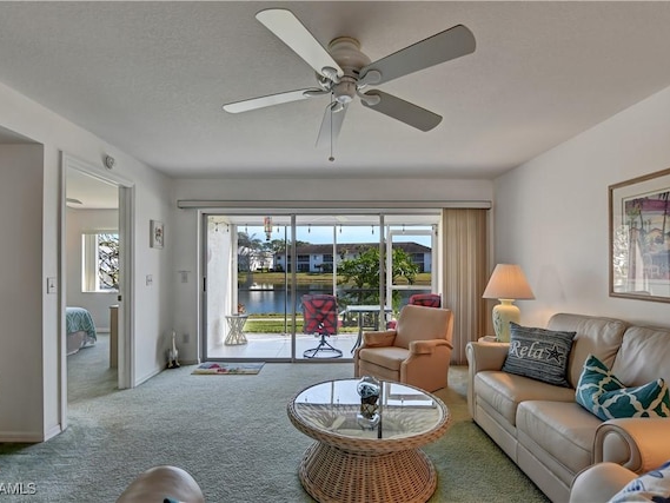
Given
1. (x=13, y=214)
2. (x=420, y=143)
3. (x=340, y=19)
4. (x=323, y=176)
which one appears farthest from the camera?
(x=323, y=176)

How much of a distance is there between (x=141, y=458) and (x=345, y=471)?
142 cm

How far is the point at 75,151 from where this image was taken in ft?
10.2

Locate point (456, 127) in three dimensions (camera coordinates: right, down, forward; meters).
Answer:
(0.99, -1.01, 3.11)

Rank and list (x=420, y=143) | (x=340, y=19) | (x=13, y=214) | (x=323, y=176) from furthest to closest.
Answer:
(x=323, y=176) > (x=420, y=143) > (x=13, y=214) > (x=340, y=19)

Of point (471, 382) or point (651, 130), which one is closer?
point (651, 130)

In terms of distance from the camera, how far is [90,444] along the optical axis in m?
2.70

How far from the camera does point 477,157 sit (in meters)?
3.98

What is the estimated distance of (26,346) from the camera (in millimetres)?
2740

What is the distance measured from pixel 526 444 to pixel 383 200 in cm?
326

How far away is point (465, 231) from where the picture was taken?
4986mm

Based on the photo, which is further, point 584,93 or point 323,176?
point 323,176

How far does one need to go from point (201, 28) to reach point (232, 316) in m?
4.28

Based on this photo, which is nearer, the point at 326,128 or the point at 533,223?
the point at 326,128

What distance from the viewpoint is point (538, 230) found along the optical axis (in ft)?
12.9

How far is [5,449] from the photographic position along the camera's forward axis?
2.62 m

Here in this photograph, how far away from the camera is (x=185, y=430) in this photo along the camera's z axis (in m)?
2.94

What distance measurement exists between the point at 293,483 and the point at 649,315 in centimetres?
254

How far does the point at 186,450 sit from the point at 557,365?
2.63m

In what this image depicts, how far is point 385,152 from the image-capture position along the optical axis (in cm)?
380

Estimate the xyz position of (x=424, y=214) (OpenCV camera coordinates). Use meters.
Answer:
(1.23, -0.50, 5.25)

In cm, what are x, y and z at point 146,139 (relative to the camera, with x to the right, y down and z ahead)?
(-169, -100, 340)

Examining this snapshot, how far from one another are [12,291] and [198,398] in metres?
1.77
